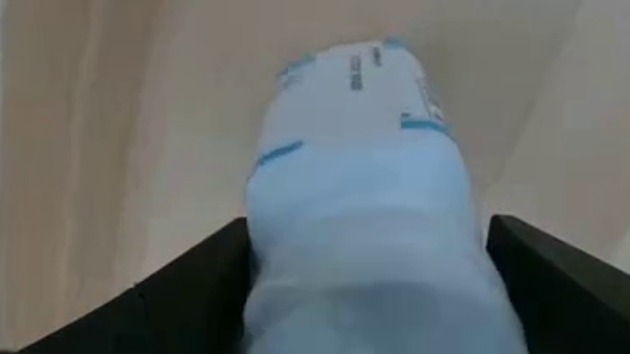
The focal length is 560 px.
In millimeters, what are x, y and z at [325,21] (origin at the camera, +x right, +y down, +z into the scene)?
(2, -37, 134)

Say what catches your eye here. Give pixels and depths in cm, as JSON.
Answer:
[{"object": "stubby white bottle", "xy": [372, 233], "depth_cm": 7.6}]

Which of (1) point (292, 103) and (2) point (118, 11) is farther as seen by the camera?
(2) point (118, 11)

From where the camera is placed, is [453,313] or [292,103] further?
[292,103]

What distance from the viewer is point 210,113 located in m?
0.146

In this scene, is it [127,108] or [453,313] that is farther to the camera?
[127,108]

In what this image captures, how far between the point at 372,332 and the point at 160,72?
0.310 ft

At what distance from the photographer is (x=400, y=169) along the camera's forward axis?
8.5cm

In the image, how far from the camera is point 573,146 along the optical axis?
149 millimetres

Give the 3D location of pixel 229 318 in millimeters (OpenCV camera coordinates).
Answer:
(-13, 21, 85)

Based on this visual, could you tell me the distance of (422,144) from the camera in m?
0.088

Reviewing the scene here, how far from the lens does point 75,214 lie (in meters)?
0.161

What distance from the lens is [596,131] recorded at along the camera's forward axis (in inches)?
5.77

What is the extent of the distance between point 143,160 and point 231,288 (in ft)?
0.257

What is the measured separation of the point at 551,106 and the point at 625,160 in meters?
0.028

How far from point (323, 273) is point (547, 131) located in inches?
3.89

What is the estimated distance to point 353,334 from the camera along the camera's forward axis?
7.2 cm

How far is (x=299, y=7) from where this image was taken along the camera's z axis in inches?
5.20
